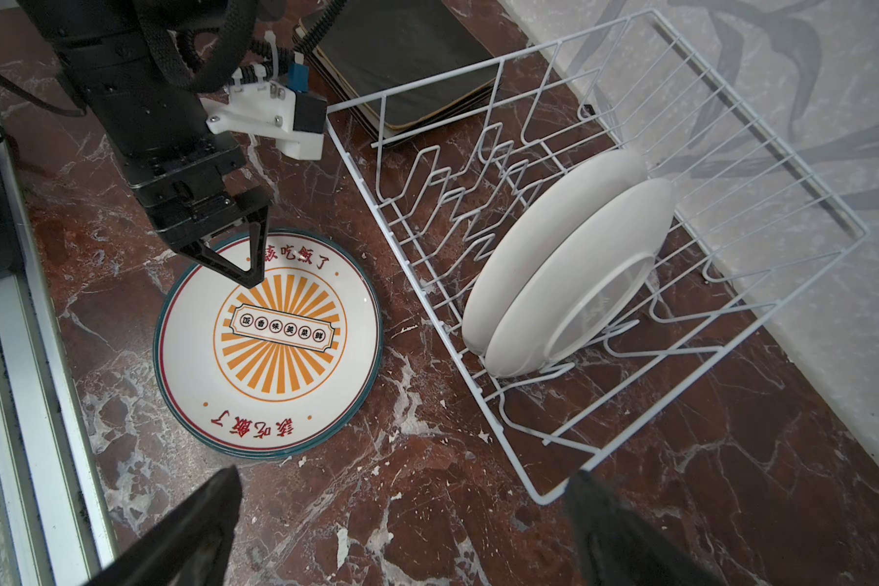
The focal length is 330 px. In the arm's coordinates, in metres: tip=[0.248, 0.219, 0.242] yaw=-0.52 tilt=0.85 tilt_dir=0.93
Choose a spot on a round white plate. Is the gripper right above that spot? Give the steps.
Round white plate: pixel (611, 172)
Spot straight below the gripper: (361, 450)
Gap right in the picture: about 0.152 m
Gap up in the picture: about 0.164 m
Picture right, in the arm's axes = (cos(yaw), sin(yaw)) = (cos(-0.52), sin(-0.52)) = (0.868, -0.497)
Picture up, in the arm's axes = (-sin(yaw), cos(yaw)) = (0.497, 0.868)
Move = gap right * picture right + gap up * picture up = 0.152 * (0.868, -0.497) + 0.164 * (0.497, 0.868) = (0.213, 0.067) m
New position = tip + move = (0.248, 0.219) + (0.213, 0.067) = (0.461, 0.286) m
Length of the move = sqrt(0.213^2 + 0.067^2) = 0.223 m
Lined up (within 0.02 m)? 0.223 >= 0.02, so no
